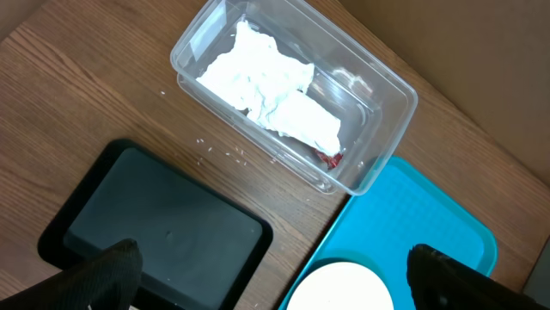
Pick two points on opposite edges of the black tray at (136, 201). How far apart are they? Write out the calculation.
Actual size ≈ 28.3 cm
Edges: (73, 192), (242, 292)
Size in pixels = √((242 - 73)² + (292 - 192)²) = 196 px
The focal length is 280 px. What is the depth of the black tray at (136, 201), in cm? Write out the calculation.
Distance = focal length · actual size / size in pixels = 280 · 28.3 / 196 = 40.4 cm
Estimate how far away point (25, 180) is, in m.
0.389
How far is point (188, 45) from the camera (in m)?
0.381
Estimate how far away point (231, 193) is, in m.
0.446
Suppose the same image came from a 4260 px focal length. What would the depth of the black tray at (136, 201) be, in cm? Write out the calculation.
Distance = focal length · actual size / size in pixels = 4260 · 28.3 / 196 = 615.1 cm
